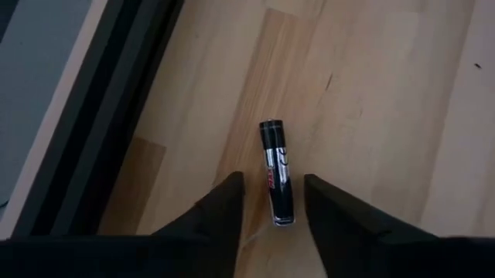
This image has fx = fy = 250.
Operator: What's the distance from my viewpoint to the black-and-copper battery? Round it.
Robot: 4 inches
